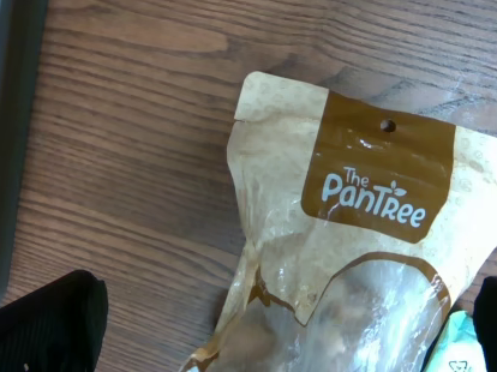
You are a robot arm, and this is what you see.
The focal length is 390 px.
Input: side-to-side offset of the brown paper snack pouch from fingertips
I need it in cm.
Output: Right: 4.4 centimeters.
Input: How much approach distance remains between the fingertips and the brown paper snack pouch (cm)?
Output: 8.8 centimeters.
